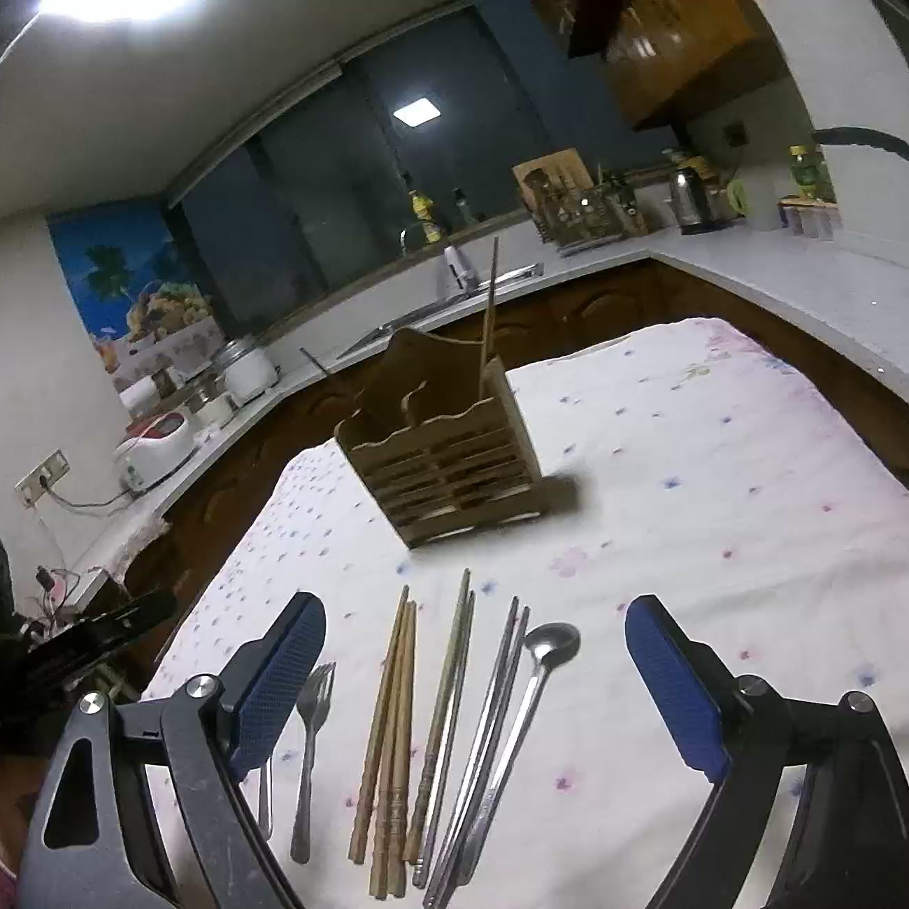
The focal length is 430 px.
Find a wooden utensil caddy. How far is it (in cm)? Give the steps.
Pixel: (446, 461)
Edges: (400, 329), (475, 529)
Span in the image = sqrt((475 - 400)^2 + (529 - 329)^2) = 214 px
Physical span: about 19.8 cm
Depth = focal length * physical span / span in the image = 430 * 19.8 / 214 = 39.8 cm
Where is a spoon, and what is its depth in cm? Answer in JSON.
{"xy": [537, 671], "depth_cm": 25.1}
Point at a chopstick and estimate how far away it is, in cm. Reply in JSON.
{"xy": [487, 322], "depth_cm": 35.6}
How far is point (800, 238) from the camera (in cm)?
65.9
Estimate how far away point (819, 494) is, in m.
0.245
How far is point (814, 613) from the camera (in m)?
0.184
